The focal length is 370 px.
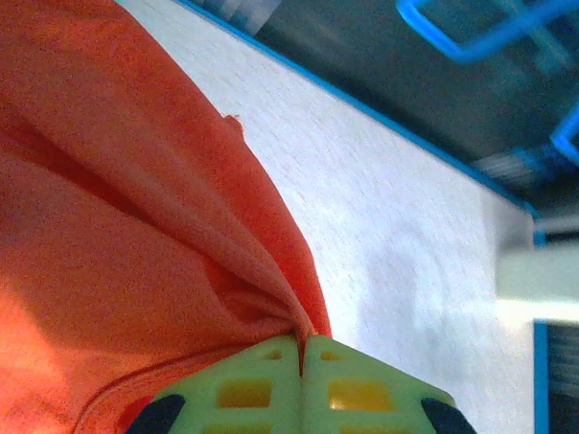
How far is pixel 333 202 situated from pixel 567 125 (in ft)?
1.279

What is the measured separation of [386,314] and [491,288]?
0.933 ft

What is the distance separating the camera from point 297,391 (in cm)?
6.5

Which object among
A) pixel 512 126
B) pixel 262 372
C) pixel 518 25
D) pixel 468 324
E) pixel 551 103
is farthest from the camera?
pixel 468 324

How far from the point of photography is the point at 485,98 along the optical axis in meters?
0.536

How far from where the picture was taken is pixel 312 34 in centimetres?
48.2

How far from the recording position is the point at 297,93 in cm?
51.4

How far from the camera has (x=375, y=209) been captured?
560 mm

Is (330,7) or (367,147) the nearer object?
(330,7)

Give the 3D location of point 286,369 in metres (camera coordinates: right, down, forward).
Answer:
(-0.001, 0.029, 0.072)

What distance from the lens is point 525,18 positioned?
16.06 inches

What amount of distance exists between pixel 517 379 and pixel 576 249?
0.899ft

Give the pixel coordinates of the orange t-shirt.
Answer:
(133, 230)

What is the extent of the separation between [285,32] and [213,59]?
0.352ft

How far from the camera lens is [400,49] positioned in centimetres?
48.1

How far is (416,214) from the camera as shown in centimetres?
60.9

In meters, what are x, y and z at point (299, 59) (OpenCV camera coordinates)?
(0.014, -0.223, 0.530)

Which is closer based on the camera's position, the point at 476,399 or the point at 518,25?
the point at 518,25
